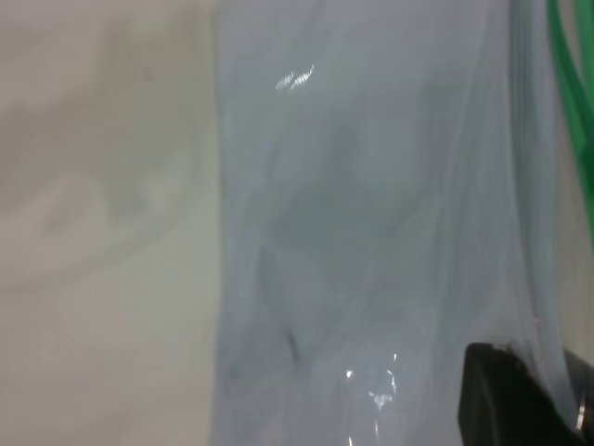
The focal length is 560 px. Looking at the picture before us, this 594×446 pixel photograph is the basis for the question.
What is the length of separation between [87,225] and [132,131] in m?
0.065

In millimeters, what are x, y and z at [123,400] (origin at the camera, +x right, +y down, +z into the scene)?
(-90, 93, 304)

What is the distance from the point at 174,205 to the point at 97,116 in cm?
9.7

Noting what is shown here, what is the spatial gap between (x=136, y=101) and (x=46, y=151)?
0.077m

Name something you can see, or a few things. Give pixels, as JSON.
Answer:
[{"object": "zipper", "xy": [572, 93]}, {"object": "bag", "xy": [371, 233]}]

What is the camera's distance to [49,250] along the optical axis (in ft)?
1.187

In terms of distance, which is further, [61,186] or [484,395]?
[61,186]

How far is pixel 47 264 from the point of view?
35.9 centimetres

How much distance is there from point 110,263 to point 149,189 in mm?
50

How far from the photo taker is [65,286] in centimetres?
34.7

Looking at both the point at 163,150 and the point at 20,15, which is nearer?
the point at 163,150

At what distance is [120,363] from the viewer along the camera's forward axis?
0.312 m

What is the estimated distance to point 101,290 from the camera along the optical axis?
334 millimetres

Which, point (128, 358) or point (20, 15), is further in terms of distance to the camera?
point (20, 15)

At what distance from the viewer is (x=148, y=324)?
313mm

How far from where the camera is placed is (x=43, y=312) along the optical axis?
0.348 m

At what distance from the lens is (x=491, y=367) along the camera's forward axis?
0.362 ft

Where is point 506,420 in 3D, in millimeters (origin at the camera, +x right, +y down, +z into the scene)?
(35, 31, 93)
